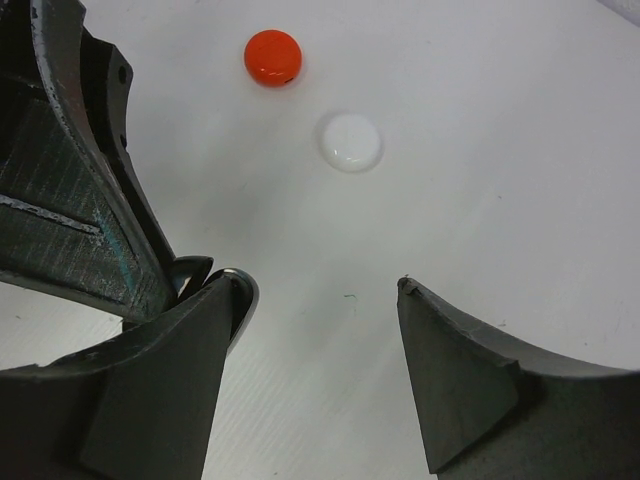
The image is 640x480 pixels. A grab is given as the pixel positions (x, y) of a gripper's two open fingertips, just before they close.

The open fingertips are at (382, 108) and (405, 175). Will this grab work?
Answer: No

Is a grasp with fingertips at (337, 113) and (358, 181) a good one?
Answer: Yes

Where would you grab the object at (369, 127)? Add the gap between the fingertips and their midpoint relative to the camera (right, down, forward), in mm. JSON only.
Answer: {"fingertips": [[309, 132], [389, 161]], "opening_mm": 71, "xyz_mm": [25, -79, 327]}

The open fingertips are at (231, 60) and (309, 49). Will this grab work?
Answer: Yes

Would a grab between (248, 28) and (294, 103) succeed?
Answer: Yes

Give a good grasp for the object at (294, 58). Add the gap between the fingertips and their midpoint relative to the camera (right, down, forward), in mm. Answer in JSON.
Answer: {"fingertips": [[232, 64], [312, 63]], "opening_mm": 69, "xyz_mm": [-41, -154, 337]}

